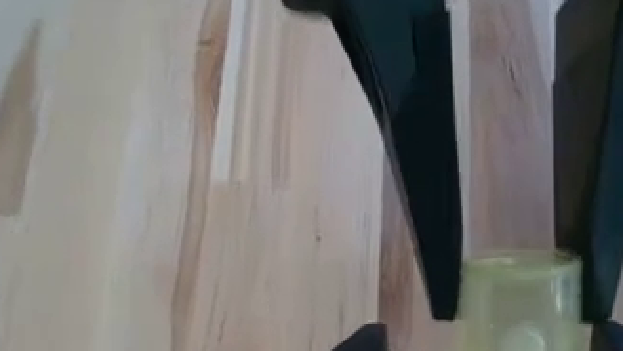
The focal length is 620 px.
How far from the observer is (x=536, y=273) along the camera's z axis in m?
0.095

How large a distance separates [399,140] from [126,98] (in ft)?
0.928

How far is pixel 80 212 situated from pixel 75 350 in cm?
6.8

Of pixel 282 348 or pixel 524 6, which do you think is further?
pixel 524 6

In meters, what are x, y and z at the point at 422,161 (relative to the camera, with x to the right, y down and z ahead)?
(0.017, -0.002, 0.097)

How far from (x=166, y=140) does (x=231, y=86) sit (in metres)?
0.043

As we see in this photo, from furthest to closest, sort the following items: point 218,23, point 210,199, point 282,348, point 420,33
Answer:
point 218,23, point 210,199, point 282,348, point 420,33

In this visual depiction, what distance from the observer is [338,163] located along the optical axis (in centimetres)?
32.0

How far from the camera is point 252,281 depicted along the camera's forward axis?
1.003ft

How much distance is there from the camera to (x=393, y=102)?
0.315 feet

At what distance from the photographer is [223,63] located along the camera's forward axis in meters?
0.354

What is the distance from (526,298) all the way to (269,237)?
0.224m

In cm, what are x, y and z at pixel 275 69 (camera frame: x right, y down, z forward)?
(-1.7, -5.6, 34.7)

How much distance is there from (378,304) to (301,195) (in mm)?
68

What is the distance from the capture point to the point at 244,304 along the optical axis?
11.89 inches

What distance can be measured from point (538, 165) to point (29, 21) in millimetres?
288

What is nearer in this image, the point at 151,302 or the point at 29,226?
the point at 151,302

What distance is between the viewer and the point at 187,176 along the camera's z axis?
0.333 m

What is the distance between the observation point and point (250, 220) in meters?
0.317

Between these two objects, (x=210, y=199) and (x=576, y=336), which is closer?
(x=576, y=336)

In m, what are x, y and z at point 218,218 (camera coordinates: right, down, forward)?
(-0.044, 0.022, 0.321)

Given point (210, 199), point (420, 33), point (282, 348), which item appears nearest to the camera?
point (420, 33)

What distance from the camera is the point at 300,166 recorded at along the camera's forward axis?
12.73 inches
